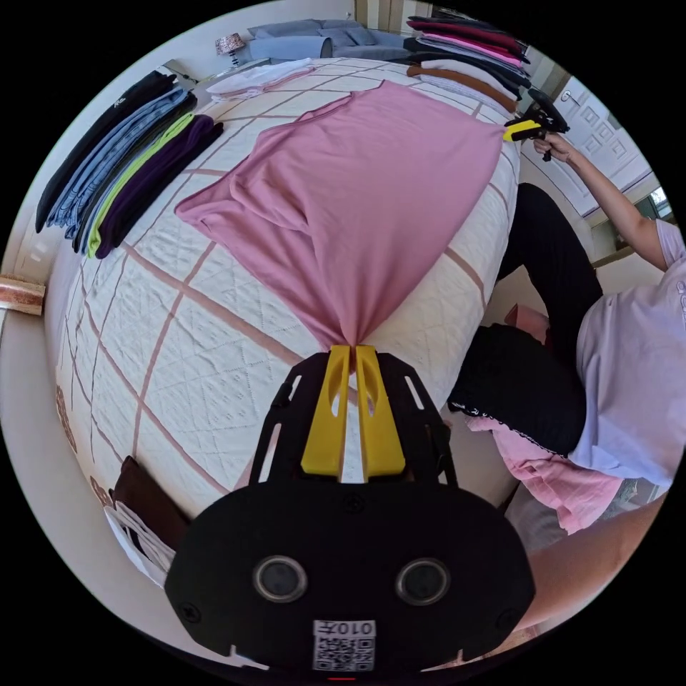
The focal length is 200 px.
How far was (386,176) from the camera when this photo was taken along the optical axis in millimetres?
200

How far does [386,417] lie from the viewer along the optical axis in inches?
3.06

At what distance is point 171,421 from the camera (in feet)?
0.626

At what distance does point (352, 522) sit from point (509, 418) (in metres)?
0.350

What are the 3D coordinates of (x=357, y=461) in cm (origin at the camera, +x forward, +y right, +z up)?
(19.1, 1.3, -11.6)

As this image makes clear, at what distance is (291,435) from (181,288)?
24.9 centimetres

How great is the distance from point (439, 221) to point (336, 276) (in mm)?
142

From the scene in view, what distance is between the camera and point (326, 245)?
0.608ft

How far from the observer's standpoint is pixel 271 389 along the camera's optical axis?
0.185 m

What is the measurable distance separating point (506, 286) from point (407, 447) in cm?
111.3

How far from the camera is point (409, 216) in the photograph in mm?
196

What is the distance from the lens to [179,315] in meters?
0.195

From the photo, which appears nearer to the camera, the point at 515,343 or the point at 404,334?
the point at 404,334

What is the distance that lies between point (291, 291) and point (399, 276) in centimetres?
10.9

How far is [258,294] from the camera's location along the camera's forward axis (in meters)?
0.191

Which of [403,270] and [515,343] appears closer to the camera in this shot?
[403,270]

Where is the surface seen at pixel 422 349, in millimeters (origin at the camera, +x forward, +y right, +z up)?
(195, 79, 1)

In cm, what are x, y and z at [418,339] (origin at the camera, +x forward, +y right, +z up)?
(19.4, 7.4, 1.1)

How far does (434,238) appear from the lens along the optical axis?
0.189 m

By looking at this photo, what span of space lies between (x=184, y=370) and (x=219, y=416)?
0.072 m
